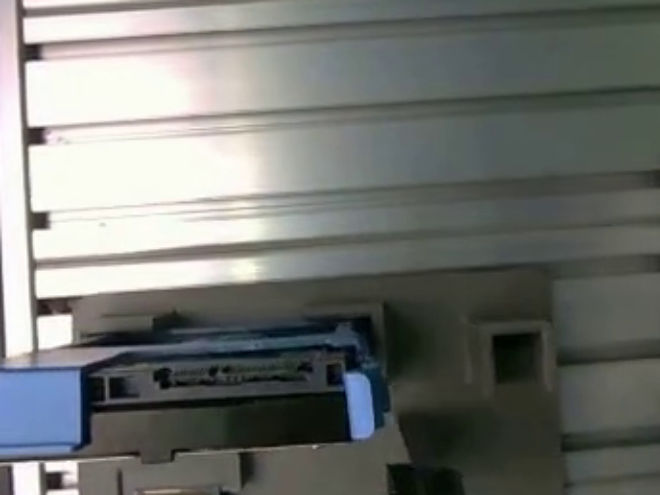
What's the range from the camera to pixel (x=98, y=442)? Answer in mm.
199 mm.
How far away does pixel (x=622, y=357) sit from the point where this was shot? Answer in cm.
34.7 cm.
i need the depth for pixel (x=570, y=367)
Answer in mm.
347 mm.
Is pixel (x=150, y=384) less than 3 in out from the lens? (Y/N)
N.
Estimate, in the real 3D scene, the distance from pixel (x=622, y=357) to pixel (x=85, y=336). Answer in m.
0.243 m.
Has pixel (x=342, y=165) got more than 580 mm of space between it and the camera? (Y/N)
N.
